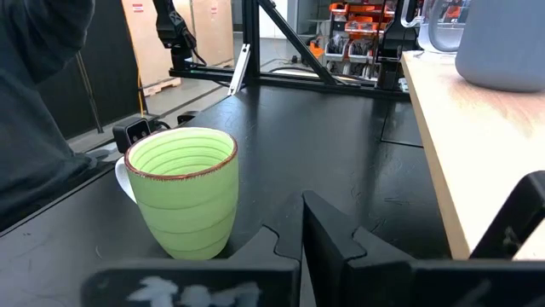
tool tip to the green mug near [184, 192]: 12.8 centimetres
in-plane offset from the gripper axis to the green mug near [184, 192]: left 7.8 centimetres / down 4.5 centimetres
